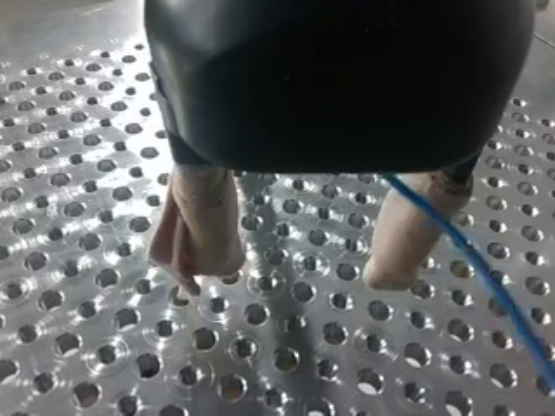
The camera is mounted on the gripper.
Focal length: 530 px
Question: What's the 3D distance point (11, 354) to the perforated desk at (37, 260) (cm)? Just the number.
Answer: 3.9

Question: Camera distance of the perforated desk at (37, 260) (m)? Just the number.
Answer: 0.196

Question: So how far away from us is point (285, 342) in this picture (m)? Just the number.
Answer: 0.177

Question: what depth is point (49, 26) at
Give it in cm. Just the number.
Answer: 31.6

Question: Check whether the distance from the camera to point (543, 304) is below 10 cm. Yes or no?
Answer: no

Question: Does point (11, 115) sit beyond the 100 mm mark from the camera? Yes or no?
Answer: yes

